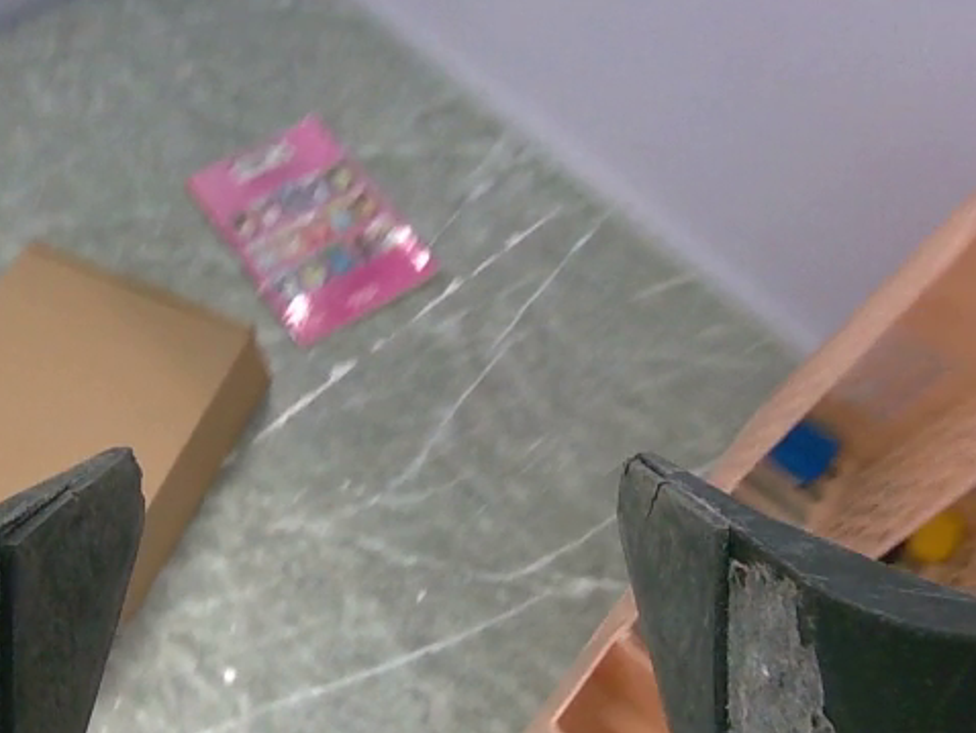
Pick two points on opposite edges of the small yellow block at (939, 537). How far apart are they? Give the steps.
Physical span: about 4.4 cm
Edges: (918, 559), (961, 515)
Apparent span = sqrt((961 - 918)^2 + (559 - 515)^2) = 62 px
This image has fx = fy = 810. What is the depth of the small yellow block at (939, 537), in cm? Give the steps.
Depth = focal length * physical span / apparent span = 810 * 4.4 / 62 = 57.5 cm
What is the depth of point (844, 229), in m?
0.56
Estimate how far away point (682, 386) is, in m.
0.62
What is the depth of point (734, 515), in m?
0.11
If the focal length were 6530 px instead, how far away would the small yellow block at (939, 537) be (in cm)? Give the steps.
Depth = focal length * physical span / apparent span = 6530 * 4.4 / 62 = 463.4 cm
